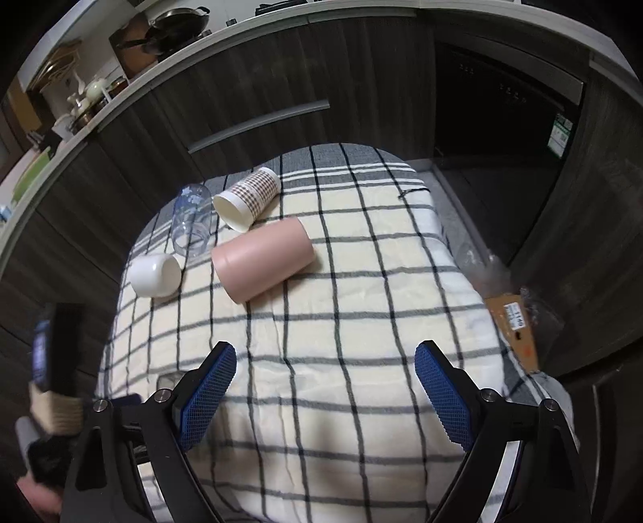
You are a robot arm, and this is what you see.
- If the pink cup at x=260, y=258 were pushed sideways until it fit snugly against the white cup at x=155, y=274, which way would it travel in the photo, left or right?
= left
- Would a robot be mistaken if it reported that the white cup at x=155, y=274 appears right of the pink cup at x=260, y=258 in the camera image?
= yes
